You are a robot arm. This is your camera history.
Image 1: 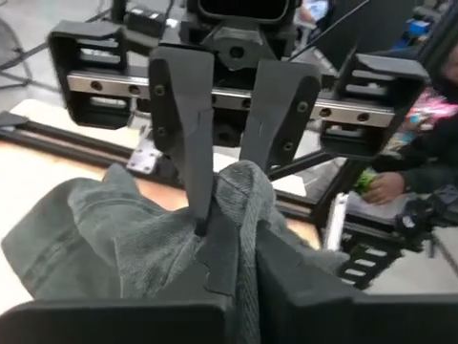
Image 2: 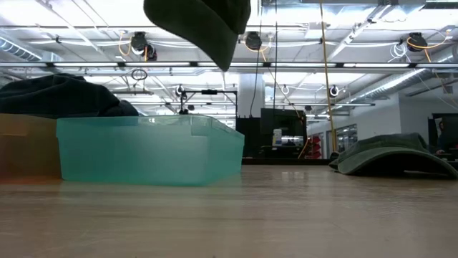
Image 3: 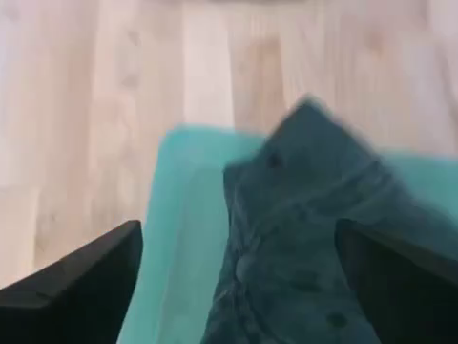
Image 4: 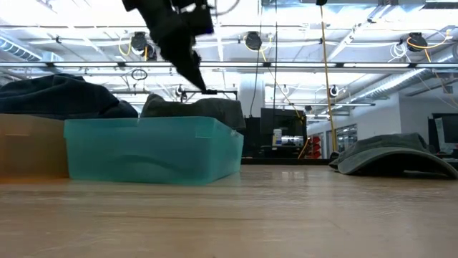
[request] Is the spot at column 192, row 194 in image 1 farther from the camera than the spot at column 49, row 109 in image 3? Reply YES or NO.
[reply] NO.
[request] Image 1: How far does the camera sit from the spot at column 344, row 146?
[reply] Approximately 18.3 cm.
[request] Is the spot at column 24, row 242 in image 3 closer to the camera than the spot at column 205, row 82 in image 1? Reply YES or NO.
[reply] NO.
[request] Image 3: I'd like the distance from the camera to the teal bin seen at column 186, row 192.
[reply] Approximately 27.4 cm.
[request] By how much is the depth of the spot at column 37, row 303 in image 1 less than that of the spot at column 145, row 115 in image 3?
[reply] 25.9 cm.
